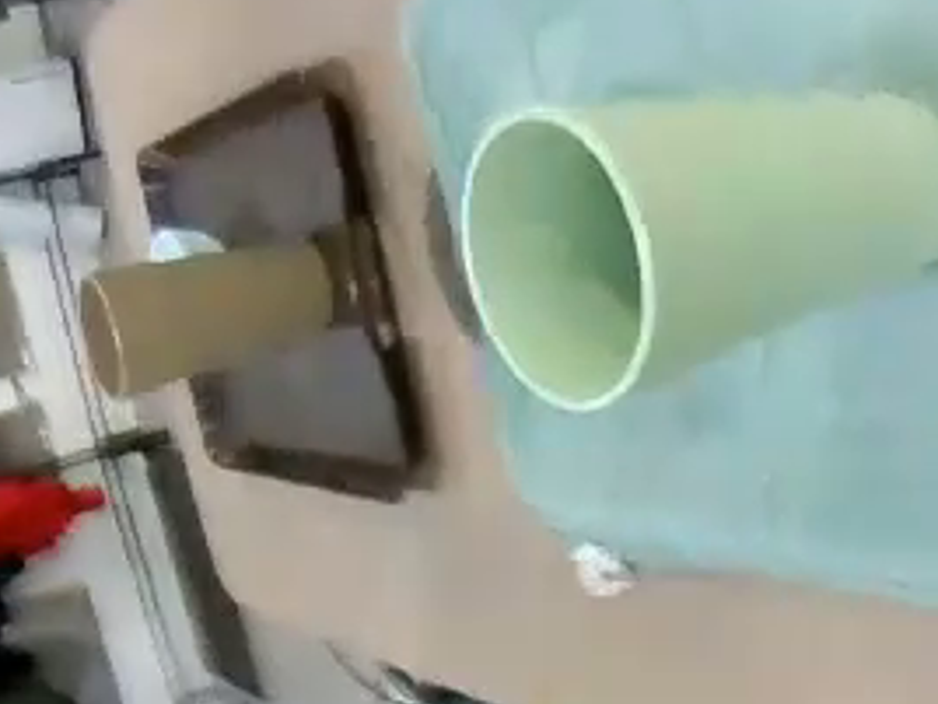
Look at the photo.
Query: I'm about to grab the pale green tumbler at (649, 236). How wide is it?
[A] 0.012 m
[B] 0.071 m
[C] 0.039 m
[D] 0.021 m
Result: B
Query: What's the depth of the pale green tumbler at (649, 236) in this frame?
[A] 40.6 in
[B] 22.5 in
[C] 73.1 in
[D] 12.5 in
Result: D
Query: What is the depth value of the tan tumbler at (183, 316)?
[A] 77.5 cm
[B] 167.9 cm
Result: A
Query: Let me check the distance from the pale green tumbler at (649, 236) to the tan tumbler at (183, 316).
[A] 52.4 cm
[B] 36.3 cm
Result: A
